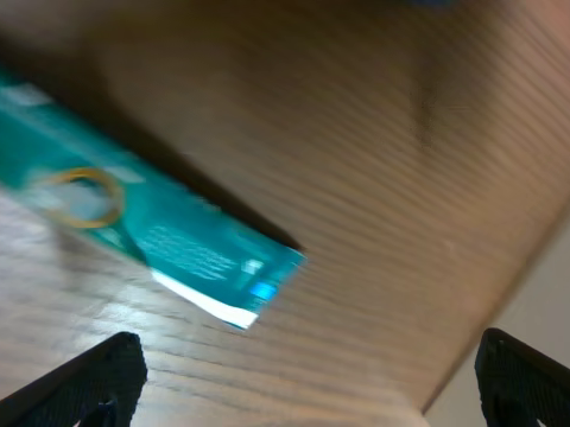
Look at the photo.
> Depth check: is the spot at pixel column 518, row 354 in front of the spot at pixel column 245, row 285 from the camera's point of view?
yes
> What's the range from the camera to the spot at pixel column 276, row 269? Tell me briefly.
The depth is 12.6cm.
> If I'm looking through this camera, how far away is the spot at pixel column 5, row 376? Tell me briefly.
12.3cm or so.
> what is distance of the spot at pixel column 382, row 330 to the camera
Tell me briefly.
Somewhere near 16.3cm.
> how far away is the spot at pixel column 434, row 240 from the camera in this shot
Tell me briefly.
Roughly 15.0cm from the viewpoint.
> What depth does the camera see the spot at pixel column 125, row 56 at? Tell me briefly.
Roughly 9.6cm.
